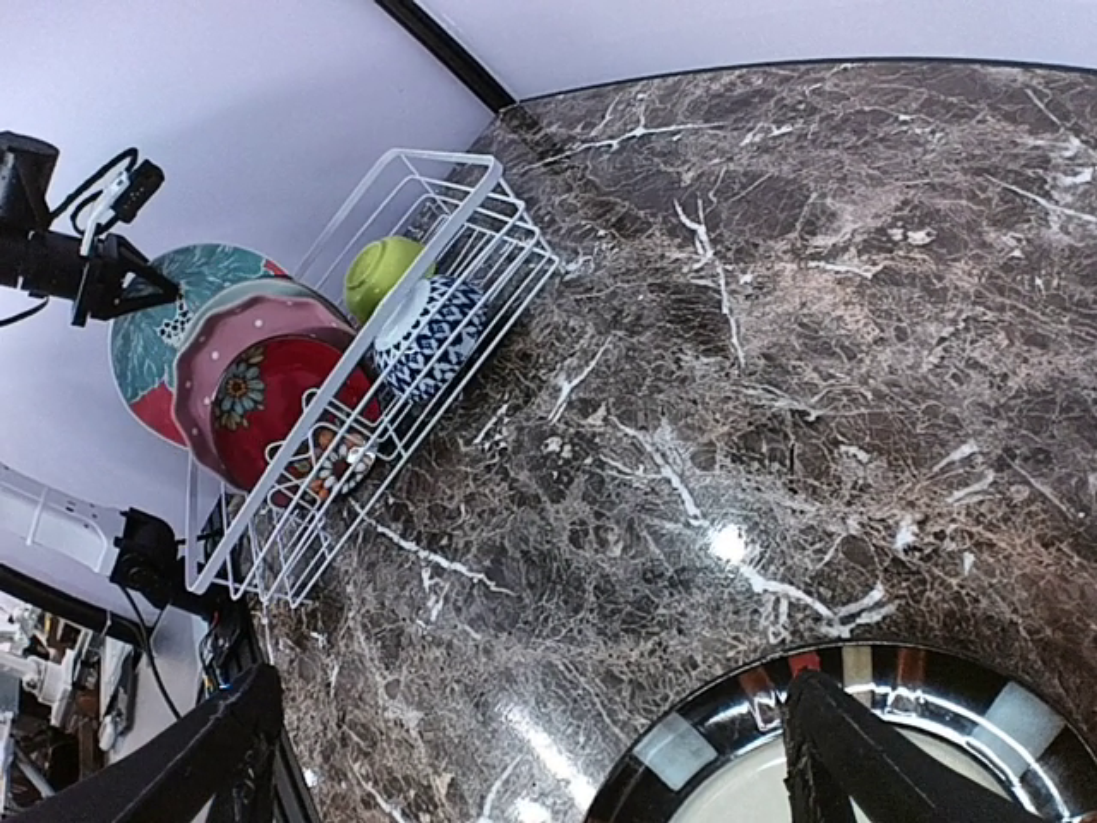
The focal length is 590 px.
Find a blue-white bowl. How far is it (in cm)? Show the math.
Position in the image: (408, 338)
Endpoints: (391, 388), (469, 285)
Size in pixels = √((469 − 391)² + (388 − 285)²) = 129 px
True size ≈ 10.0 cm
Depth = focal length × true size / size in pixels = 590 × 10.0 / 129 = 45.7 cm
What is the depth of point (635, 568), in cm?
29.3
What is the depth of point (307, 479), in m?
0.468
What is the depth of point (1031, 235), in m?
0.214
